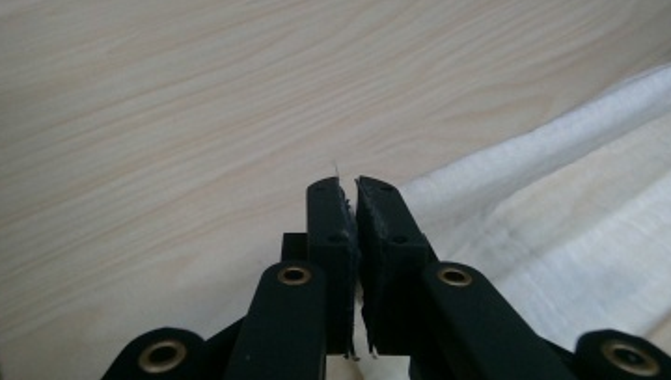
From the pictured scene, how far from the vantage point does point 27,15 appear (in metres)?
0.27

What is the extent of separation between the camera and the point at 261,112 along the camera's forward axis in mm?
220

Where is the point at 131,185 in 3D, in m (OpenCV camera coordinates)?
(-0.097, -0.002, 0.187)

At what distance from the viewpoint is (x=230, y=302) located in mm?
157

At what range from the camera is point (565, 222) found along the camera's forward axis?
0.610 ft

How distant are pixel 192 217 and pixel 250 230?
0.090 feet

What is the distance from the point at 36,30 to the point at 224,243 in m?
0.22

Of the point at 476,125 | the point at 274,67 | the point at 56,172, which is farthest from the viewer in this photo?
the point at 274,67

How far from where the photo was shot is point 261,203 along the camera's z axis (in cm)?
18.4

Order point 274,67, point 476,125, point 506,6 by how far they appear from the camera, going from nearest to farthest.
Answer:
point 476,125, point 274,67, point 506,6

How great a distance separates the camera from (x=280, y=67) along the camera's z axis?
0.24 m

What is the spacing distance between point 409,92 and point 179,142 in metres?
0.13

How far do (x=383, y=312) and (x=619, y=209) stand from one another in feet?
0.54

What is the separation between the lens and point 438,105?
22.9 centimetres

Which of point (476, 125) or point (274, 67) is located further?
point (274, 67)

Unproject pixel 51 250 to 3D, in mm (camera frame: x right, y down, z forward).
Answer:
(-121, 26, 166)

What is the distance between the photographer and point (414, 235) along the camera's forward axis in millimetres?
82

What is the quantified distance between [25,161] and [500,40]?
0.29m

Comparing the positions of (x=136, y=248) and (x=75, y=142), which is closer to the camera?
(x=136, y=248)

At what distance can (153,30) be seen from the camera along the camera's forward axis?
0.862 ft

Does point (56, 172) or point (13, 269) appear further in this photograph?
point (56, 172)

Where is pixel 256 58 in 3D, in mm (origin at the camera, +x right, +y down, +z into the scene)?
(-49, -82, 248)

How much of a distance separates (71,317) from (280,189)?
0.325ft
